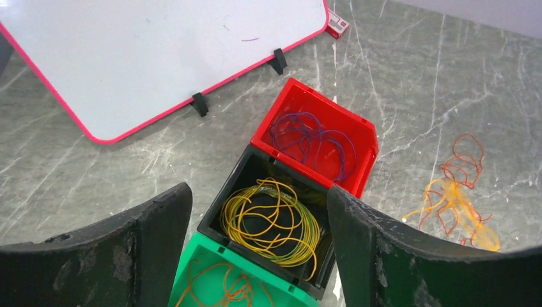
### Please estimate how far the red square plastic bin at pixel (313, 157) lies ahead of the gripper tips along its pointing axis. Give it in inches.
About 7.8 in, forward only.

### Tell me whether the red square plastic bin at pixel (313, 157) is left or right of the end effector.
Going by the photo, right.

